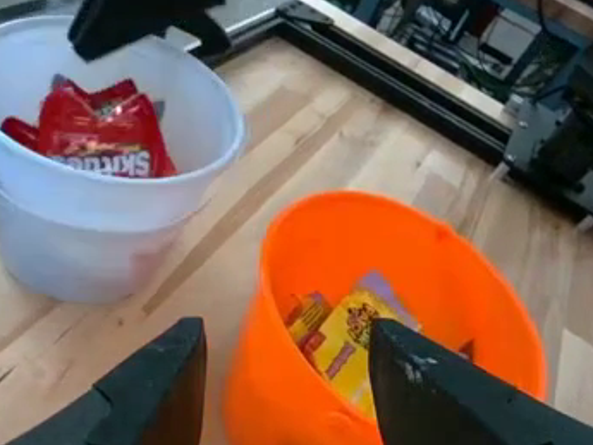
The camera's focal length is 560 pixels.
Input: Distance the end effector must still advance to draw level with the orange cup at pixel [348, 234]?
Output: Around 20.2 centimeters forward.
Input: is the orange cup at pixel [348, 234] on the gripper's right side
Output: Yes
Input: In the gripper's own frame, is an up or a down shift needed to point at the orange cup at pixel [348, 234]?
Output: You'd move down.
